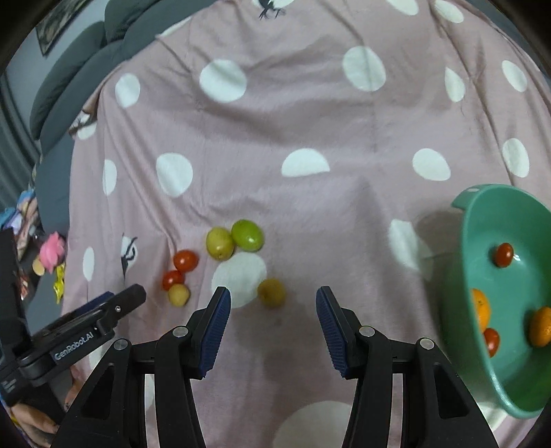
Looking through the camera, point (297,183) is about 25.2 centimetres away.
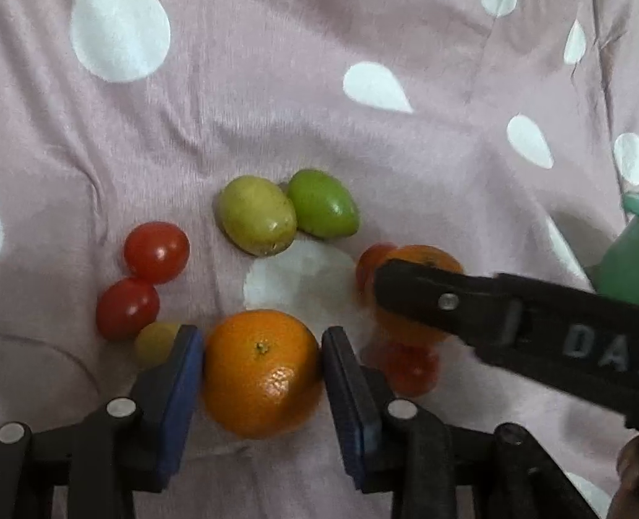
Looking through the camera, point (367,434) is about 7.4 centimetres away.
